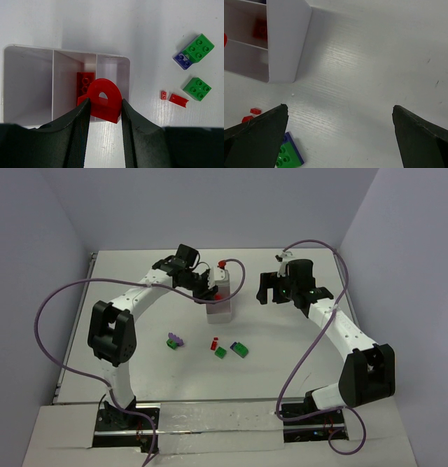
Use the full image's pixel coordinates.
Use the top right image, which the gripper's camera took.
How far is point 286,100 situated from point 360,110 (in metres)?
0.135

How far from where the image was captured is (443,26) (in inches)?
10.52

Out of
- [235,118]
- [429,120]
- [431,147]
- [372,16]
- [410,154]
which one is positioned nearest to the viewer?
[431,147]

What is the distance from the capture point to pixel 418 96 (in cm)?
27.6

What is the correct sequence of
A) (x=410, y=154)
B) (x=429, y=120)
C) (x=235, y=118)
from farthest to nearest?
1. (x=235, y=118)
2. (x=429, y=120)
3. (x=410, y=154)

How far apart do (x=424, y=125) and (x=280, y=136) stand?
98mm

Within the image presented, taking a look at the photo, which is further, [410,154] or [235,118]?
[235,118]

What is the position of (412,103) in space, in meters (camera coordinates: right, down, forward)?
(0.119, 0.030, 0.279)

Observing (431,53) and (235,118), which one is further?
(235,118)

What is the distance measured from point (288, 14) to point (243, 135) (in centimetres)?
21.1

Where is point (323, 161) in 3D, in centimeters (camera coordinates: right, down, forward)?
(-2.2, 13.5, 31.8)

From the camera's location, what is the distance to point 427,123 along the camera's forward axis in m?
0.099

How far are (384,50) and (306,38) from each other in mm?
138

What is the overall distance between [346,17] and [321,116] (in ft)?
0.571

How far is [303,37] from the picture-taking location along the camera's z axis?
322mm

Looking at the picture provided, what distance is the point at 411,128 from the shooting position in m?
0.103

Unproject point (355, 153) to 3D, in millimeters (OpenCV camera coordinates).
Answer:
(34, 117, 302)

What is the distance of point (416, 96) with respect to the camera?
10.91 inches

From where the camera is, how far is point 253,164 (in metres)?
0.097

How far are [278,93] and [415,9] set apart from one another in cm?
27.4

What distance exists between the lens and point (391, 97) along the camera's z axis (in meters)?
0.288

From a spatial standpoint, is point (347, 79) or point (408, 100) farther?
point (347, 79)

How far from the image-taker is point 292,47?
0.294 meters
